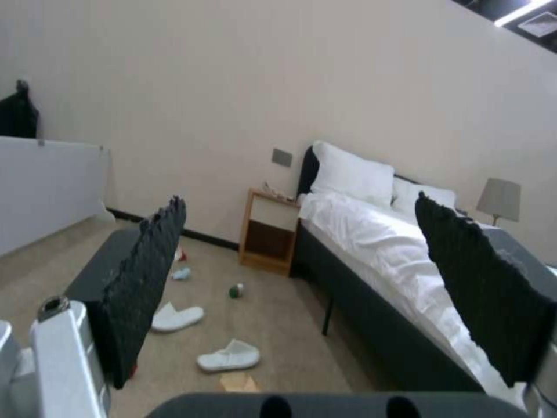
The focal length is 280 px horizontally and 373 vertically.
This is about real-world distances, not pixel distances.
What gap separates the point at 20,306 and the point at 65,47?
1704 mm

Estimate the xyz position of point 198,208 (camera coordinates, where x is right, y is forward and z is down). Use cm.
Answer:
(-68.3, 239.8, -0.1)

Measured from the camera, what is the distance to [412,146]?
268.1 cm

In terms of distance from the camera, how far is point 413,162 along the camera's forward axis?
8.894 feet

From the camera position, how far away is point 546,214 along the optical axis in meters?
3.060

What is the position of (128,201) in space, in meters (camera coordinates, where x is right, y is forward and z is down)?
(-1.221, 2.290, -0.047)

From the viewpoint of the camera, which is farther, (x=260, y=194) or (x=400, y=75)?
(x=400, y=75)

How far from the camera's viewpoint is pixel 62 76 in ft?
6.939

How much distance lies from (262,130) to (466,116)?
78.53 inches

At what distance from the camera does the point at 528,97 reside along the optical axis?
2.801 meters

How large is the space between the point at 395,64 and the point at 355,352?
197.5cm

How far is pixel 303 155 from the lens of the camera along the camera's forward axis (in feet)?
8.294

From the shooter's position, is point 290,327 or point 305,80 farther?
point 305,80

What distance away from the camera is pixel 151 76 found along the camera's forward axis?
2.228m

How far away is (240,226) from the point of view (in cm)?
247.8

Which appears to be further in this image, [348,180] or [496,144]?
[496,144]

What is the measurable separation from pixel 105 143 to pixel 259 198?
1262 mm

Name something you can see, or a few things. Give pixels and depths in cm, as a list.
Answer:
- slipper (228, 356): 109.2 cm
- bed (376, 256): 114.9 cm
